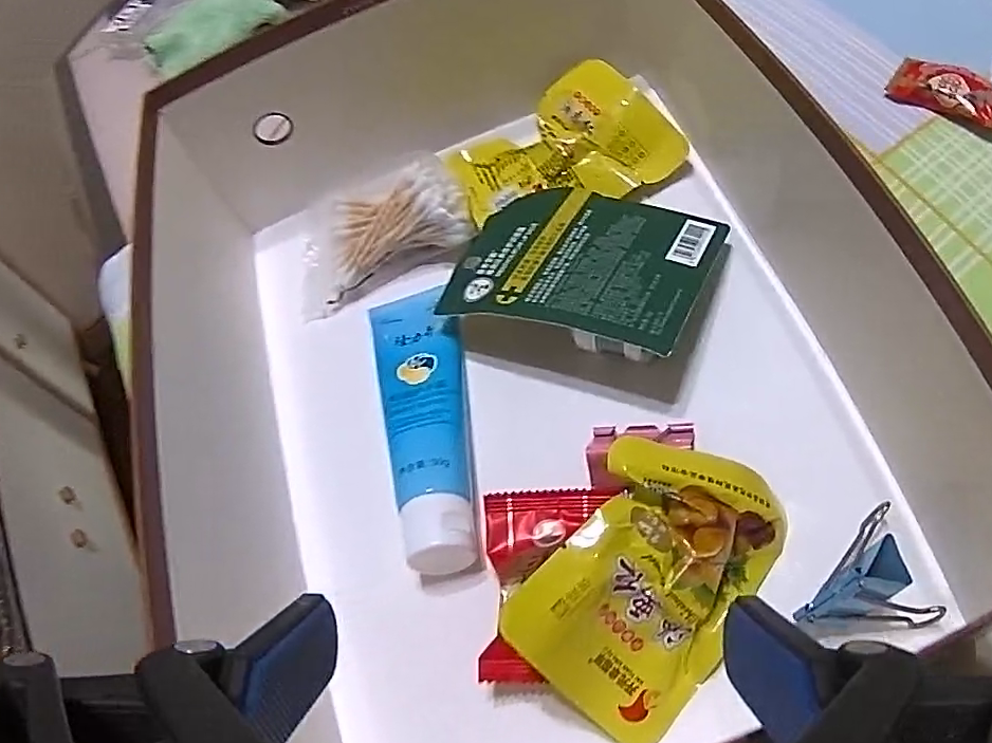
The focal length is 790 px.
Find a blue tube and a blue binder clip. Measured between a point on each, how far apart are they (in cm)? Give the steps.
Blue tube: at (416, 423), depth ≈ 32.1 cm
Blue binder clip: at (862, 580), depth ≈ 23.4 cm
Offset in the image plane ≈ 16.2 cm
Depth offset = 32.1 - 23.4 = 8.7 cm
Distance = √(offset in the image plane² + depth offset²) = √(16.2² + 8.7²) = 18.4 cm
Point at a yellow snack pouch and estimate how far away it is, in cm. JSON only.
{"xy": [641, 591], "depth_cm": 25.7}
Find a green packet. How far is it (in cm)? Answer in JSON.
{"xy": [589, 271], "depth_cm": 32.5}
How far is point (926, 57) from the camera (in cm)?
38.2
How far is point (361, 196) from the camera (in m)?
0.42
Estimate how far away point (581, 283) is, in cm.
32.0
